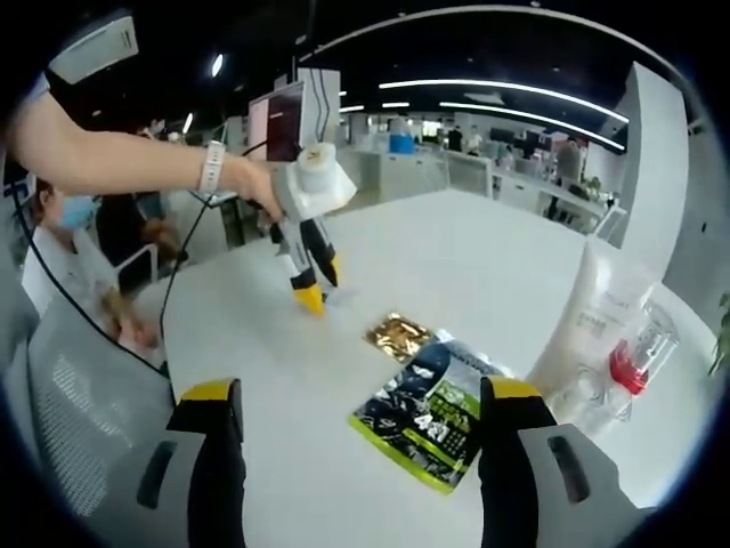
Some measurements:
The distance between the camera and the surface at <529, 369> comes out to 0.22 meters.
Seen from the camera, the surface at <546, 206> lies at a depth of 2.73 meters.
The camera sees the surface at <502, 387> at a depth of 0.09 meters.
A string stretched from the surface at <440, 343> to the surface at <502, 387> would measure 0.19 meters.
Looking through the camera, the surface at <516, 356> is about 0.24 meters away.
From the viewpoint of this photo, the surface at <313, 281> is 0.29 meters away.
